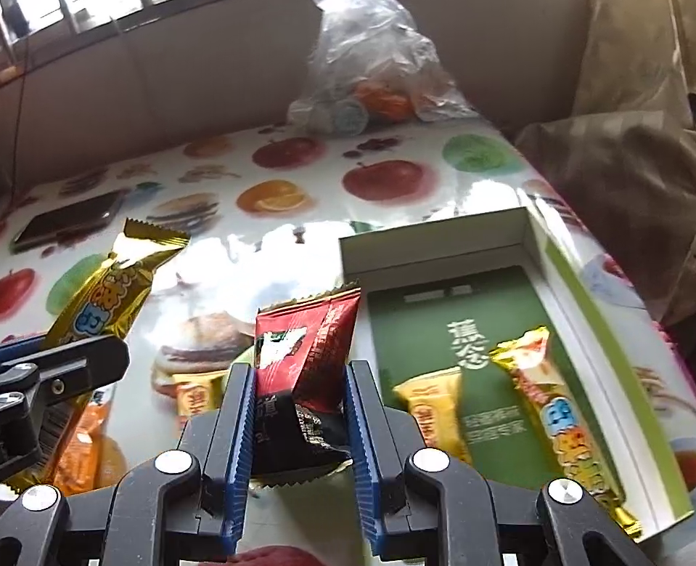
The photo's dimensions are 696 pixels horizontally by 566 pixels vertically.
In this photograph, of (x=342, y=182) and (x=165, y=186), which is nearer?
(x=342, y=182)

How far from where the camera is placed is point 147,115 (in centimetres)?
62.4

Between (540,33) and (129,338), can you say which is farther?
(540,33)

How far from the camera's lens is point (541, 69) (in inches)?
24.70

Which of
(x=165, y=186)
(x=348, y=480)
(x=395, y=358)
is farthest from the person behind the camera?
(x=165, y=186)

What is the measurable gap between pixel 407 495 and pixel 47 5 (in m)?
0.834

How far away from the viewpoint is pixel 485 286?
307 mm

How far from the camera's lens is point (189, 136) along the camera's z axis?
2.139ft

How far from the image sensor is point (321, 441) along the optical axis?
0.342 feet

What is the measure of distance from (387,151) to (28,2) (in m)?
0.663

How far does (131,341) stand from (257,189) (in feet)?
0.747

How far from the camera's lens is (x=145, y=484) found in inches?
2.66

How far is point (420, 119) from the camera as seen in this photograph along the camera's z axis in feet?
1.687

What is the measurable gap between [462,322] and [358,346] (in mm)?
70

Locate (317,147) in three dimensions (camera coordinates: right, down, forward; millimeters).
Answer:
(-36, -165, 531)

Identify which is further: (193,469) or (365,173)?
(365,173)

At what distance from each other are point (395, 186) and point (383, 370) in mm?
224

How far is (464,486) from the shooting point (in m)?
0.071

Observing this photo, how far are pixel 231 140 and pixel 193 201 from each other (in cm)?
16.7

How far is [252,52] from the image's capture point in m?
0.587

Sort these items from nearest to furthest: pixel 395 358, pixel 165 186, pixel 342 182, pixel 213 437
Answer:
pixel 213 437
pixel 395 358
pixel 342 182
pixel 165 186

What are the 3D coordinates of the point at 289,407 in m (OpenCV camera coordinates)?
(-0.014, 0.031, 0.106)

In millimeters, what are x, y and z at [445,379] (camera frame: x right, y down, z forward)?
(55, 54, 241)
